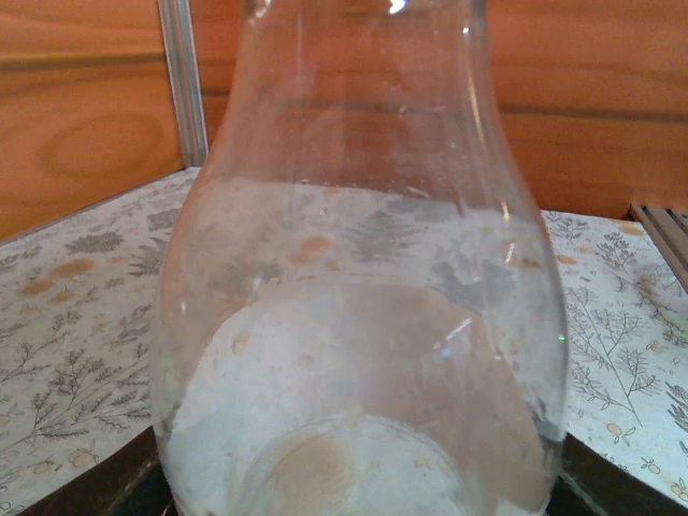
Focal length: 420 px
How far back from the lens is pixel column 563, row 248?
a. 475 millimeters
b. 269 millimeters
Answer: a.
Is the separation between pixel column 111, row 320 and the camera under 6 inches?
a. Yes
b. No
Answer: b.
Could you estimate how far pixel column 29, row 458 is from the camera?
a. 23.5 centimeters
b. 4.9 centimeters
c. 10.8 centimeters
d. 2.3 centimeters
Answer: a.
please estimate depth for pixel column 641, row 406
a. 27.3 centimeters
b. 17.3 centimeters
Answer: a.
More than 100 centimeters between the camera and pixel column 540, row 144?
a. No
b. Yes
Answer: a.
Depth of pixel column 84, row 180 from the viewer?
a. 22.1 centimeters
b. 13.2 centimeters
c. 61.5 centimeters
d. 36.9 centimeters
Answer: c.
